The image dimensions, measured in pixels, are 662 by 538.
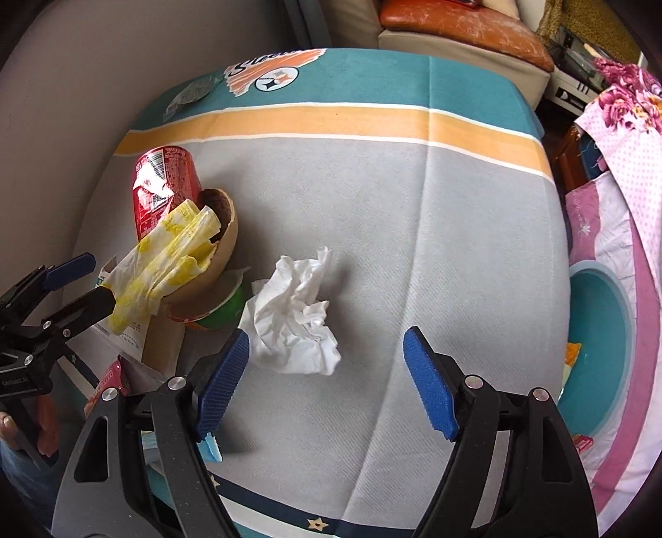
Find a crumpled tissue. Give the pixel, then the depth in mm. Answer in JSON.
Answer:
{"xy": [294, 327], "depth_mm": 132}

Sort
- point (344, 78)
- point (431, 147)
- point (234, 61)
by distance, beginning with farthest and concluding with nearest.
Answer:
point (234, 61), point (344, 78), point (431, 147)

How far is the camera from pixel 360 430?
0.452 feet

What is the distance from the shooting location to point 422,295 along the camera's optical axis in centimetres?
15.6

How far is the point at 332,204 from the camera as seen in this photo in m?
0.189

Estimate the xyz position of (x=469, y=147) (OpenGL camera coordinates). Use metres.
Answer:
(0.126, 0.105, -0.182)

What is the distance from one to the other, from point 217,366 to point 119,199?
1.079 feet

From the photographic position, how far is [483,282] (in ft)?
0.492

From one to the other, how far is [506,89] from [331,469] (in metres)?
0.428

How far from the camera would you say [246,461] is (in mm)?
141

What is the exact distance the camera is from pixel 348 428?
13.9 cm

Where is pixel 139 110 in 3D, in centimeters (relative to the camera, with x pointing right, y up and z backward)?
(-38.4, 31.9, -33.8)

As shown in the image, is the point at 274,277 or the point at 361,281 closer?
the point at 274,277

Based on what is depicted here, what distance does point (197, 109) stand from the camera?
0.911ft

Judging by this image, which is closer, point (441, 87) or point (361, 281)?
point (361, 281)

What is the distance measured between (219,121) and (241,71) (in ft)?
0.411

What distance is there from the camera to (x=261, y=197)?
0.669 ft

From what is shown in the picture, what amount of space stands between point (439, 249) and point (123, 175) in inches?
16.48
